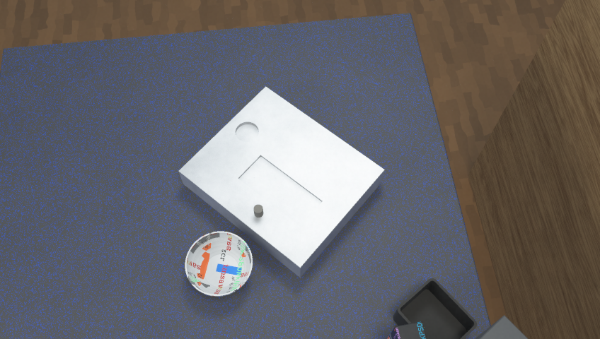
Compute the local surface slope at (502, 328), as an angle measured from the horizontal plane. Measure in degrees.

0

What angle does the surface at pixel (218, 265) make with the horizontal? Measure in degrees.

0

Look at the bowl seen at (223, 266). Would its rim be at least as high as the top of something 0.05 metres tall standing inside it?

No

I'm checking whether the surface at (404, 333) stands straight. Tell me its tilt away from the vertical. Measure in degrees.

90

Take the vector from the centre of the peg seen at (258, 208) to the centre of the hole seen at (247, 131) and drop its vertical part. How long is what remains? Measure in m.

0.12

